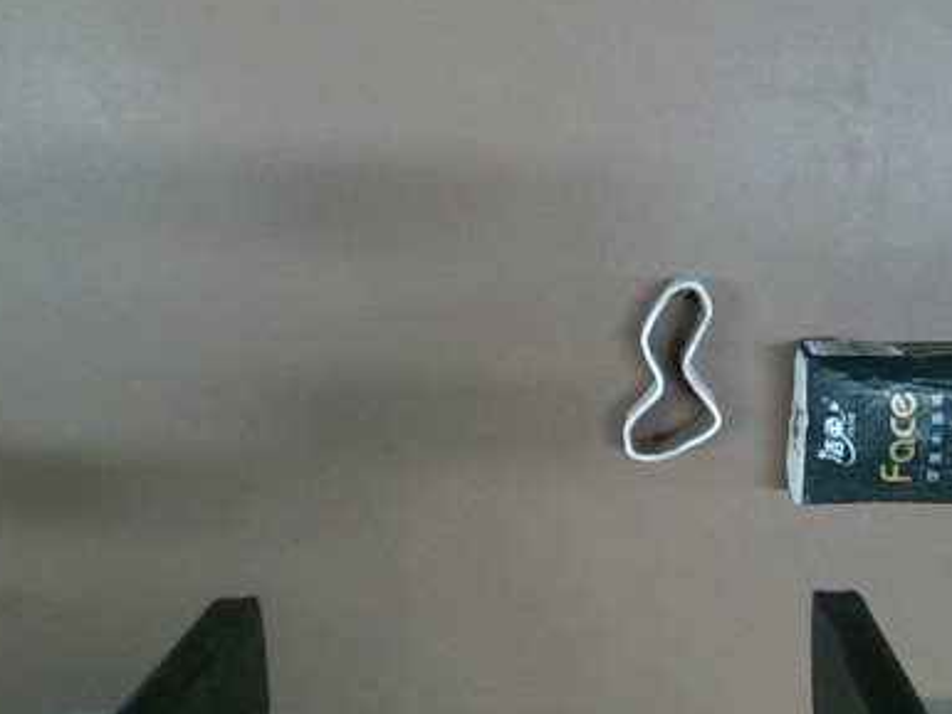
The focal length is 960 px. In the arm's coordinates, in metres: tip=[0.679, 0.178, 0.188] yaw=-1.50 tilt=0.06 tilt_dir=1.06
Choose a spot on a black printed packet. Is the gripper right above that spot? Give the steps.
Black printed packet: pixel (906, 421)
Where the gripper would land: (593, 389)
Gap right in the picture ≈ 0.105 m
Gap up in the picture ≈ -0.005 m
Picture right, in the arm's axes = (cos(yaw), sin(yaw)) = (cos(-1.50), sin(-1.50)) = (0.071, -0.997)
Picture up, in the arm's axes = (-sin(yaw), cos(yaw)) = (0.997, 0.071)
Move = gap right * picture right + gap up * picture up = 0.105 * (0.071, -0.997) + (-0.005) * (0.997, 0.071) = (0.002, -0.105) m
Goal = tip + move = (0.679, 0.178) + (0.002, -0.105) = (0.681, 0.073) m
Length of the move = sqrt(0.002^2 + (-0.105)^2) = 0.105 m
Lined up (within 0.02 m)? 0.105 >= 0.02, so no
